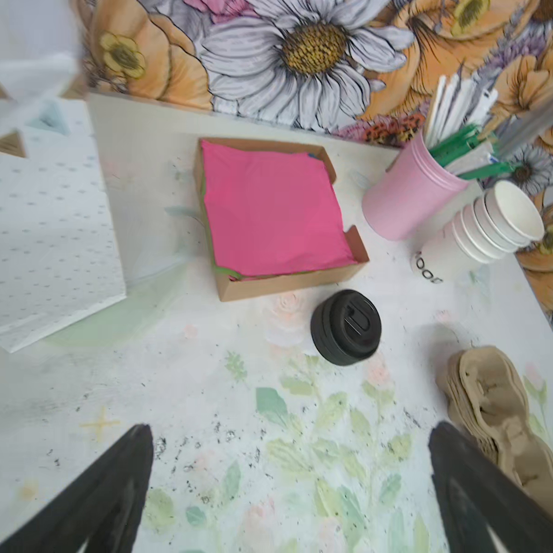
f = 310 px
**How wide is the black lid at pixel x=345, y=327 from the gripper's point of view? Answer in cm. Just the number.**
9.6

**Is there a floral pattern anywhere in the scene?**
Yes, there are flowers printed on the surfaces in the scene.

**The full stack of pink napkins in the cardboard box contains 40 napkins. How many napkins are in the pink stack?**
There are 40 napkins in the pink stack.

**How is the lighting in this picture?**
Bright and fairly even

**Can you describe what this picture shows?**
A gripper hovers over a floral-patterned table holding a cardboard box of pink napkins, black lids, paper cups, a pink cup of utensils or stirrers, and cardboard cup carriers.

